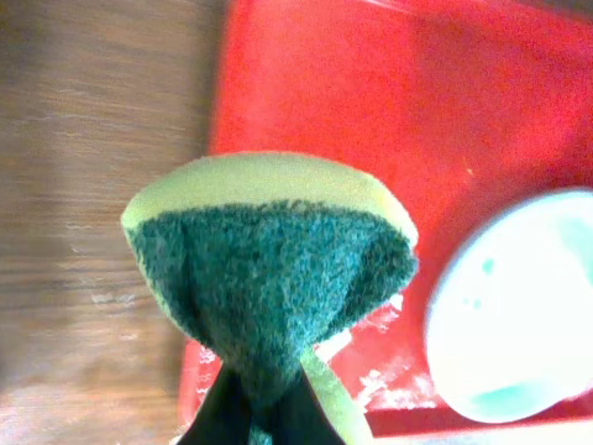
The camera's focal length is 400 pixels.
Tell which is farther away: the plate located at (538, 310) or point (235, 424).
the plate located at (538, 310)

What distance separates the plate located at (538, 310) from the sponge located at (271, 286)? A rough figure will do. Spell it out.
thirty-three centimetres

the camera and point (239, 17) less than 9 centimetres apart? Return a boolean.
false

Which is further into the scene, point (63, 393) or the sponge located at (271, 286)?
point (63, 393)

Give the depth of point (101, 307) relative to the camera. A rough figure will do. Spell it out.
twenty-two centimetres

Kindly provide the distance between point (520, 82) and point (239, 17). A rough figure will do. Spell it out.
eighteen centimetres

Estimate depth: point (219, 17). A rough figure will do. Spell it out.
twenty centimetres

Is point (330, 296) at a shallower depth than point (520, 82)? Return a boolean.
true

